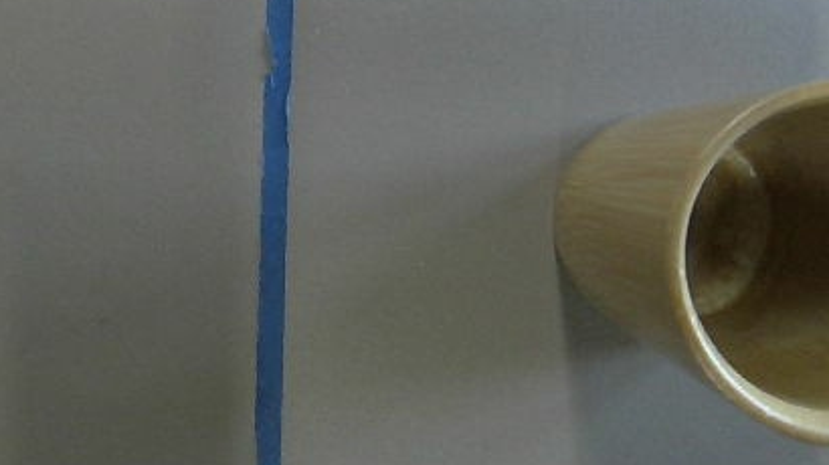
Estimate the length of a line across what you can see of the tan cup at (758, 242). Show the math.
Real size ≈ 7.3 cm
Edge pixels: (758, 98), (758, 419)
Size in the image = 419 - 98 = 321 px
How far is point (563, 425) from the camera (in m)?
0.341
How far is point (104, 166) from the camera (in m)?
0.350
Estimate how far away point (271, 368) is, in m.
0.347
